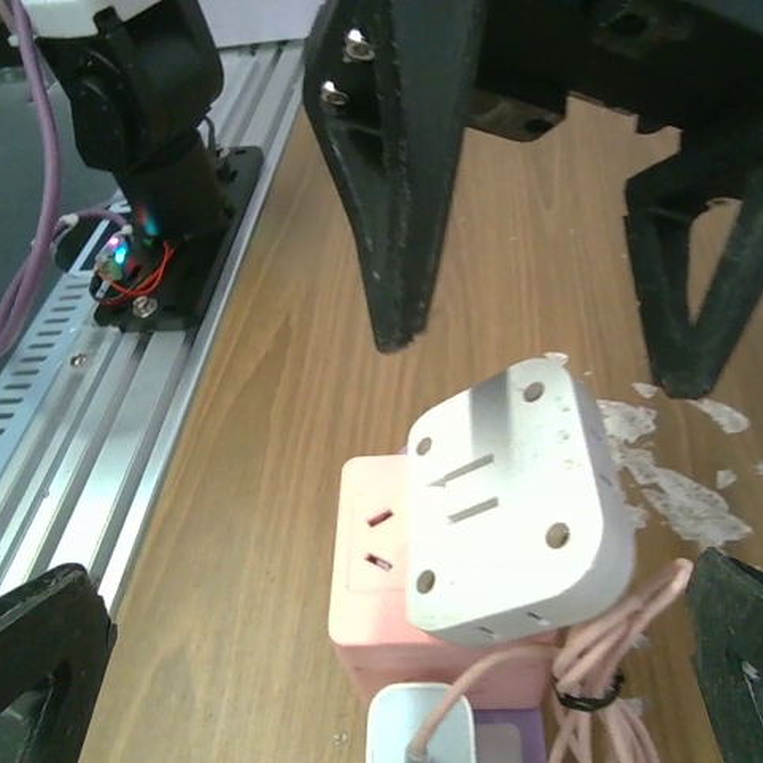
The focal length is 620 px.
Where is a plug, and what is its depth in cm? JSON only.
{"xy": [522, 549], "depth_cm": 13.4}
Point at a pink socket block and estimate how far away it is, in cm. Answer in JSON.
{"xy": [380, 650], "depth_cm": 15.8}
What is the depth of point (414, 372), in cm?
33.4
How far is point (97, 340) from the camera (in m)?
0.383
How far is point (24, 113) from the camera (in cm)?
62.0
